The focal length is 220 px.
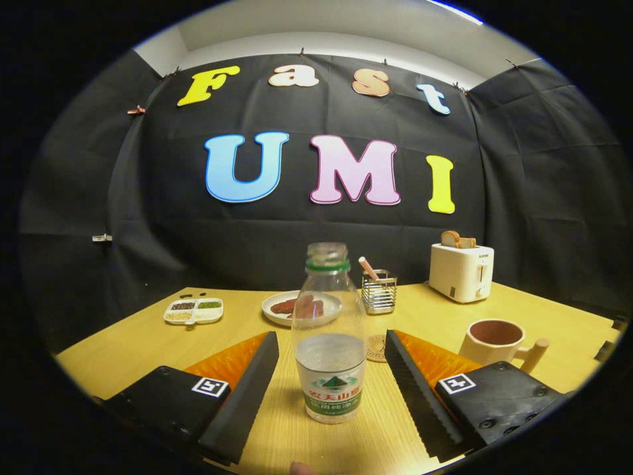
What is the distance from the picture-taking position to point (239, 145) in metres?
0.68

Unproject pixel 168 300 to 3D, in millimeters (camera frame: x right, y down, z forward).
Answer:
(-460, 211, 522)

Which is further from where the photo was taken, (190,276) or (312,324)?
(190,276)

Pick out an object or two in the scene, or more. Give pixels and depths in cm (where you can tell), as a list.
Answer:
- compartment dish (194,311): 43.3 cm
- toaster (461,270): 46.4 cm
- cup (495,340): 18.0 cm
- worktop (137,343)
- wire holder (380,292)
- clear bottle (329,336)

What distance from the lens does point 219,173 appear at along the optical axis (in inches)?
26.36

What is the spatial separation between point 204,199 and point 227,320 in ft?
1.55

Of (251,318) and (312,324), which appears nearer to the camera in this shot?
(312,324)

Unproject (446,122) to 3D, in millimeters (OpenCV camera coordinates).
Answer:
(647, -699, 815)

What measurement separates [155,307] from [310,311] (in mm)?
576

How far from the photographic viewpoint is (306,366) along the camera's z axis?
5.50 inches

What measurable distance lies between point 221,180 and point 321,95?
572 millimetres

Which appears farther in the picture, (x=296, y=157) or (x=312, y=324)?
(x=296, y=157)

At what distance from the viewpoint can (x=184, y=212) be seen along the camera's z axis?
66.0 cm

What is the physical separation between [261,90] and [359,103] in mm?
423

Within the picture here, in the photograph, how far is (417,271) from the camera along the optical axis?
2.576ft

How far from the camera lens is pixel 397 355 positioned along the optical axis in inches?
4.14

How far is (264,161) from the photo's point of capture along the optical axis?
690 millimetres

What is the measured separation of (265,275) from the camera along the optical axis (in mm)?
705
